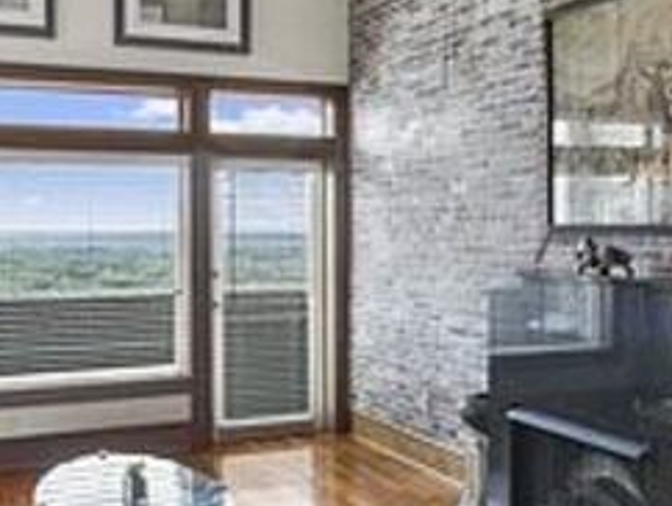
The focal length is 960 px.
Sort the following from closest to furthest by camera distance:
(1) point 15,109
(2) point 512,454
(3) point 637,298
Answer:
1. (3) point 637,298
2. (2) point 512,454
3. (1) point 15,109

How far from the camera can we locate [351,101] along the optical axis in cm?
648

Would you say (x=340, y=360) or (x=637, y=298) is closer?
(x=637, y=298)

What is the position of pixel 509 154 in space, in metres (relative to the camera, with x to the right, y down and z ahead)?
(0.88, -0.50, 4.87)

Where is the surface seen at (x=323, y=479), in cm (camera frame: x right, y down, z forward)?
(-7, 125, 541)

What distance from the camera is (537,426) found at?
13.4ft

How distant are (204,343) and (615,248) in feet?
10.0

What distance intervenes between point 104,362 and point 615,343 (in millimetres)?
3440

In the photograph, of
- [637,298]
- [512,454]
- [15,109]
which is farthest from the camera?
[15,109]

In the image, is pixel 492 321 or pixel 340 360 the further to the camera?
pixel 340 360

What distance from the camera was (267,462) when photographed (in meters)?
5.76

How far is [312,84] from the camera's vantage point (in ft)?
21.0

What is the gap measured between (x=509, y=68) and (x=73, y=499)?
9.64ft

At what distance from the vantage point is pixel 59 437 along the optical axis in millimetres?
5794

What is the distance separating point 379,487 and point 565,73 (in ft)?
7.92

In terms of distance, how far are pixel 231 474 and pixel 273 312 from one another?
1.27 m

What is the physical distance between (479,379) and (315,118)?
88.6 inches

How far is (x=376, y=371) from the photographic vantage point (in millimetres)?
6208

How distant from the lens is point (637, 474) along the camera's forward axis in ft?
11.6

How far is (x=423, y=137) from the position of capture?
18.6 feet

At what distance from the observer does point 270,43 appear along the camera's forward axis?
6.24 m

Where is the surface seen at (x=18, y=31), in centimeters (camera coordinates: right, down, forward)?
(-188, -130, 556)
